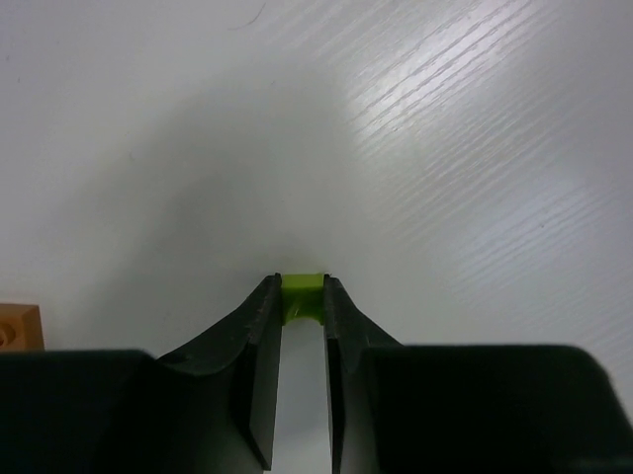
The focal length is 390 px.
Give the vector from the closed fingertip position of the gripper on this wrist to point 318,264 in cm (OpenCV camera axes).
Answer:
(0.6, -0.8, 0.0)

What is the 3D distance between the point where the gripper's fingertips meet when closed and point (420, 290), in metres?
0.05

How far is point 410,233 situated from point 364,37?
71 millimetres

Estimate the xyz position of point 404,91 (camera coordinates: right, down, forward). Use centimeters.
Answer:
(2.9, -5.0, 13.3)

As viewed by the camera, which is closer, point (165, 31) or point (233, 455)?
point (233, 455)

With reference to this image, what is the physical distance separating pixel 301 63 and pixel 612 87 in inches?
4.25

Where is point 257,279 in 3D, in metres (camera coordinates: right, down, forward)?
(-0.024, 0.017, 0.151)

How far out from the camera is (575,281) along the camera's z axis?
0.15 meters

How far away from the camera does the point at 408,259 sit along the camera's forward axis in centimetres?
14.9

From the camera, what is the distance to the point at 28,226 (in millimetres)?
145

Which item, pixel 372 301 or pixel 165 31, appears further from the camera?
pixel 372 301

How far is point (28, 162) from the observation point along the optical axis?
13.9 centimetres

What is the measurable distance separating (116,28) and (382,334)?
0.424 ft

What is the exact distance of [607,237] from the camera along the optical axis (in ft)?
0.48

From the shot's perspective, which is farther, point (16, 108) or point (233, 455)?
point (16, 108)

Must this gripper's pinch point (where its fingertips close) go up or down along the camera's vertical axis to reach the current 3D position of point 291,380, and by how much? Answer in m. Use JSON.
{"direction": "down", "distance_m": 0.042}

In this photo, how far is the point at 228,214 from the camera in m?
0.14

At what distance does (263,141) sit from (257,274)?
1.97 inches

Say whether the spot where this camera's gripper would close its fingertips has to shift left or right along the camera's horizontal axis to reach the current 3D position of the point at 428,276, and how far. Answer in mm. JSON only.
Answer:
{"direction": "right", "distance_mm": 49}

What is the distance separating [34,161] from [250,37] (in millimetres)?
90

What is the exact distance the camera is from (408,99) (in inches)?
5.27

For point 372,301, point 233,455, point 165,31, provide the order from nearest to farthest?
point 233,455
point 165,31
point 372,301

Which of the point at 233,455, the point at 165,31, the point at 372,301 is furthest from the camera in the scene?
the point at 372,301

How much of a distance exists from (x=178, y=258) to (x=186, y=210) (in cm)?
1.9

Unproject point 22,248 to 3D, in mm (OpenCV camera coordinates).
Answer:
(-114, 4, 147)

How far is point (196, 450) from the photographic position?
0.06 m

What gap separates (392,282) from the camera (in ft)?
0.50
